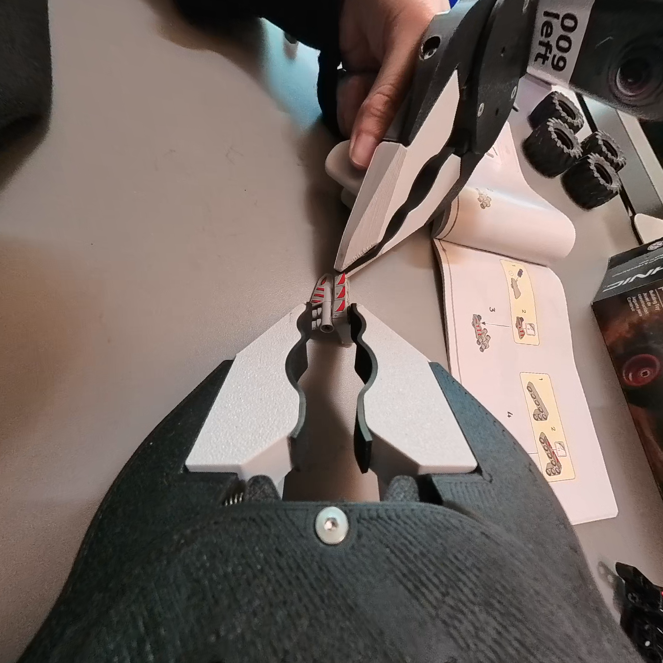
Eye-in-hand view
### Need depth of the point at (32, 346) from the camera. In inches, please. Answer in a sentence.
In this image, the depth of the point at (32, 346) is roughly 4.4 inches.

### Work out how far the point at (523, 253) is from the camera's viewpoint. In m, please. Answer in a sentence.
In camera coordinates, the point at (523, 253) has a depth of 0.230 metres.

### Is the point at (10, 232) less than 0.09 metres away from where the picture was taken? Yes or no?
no

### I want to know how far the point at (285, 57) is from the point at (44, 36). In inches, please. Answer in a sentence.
Measured point to point, the point at (285, 57) and the point at (44, 36) are 5.8 inches apart.

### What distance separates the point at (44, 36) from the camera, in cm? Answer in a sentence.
The camera sees the point at (44, 36) at a depth of 14.4 centimetres.

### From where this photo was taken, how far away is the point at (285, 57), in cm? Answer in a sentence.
The point at (285, 57) lies at roughly 21.6 centimetres from the camera.

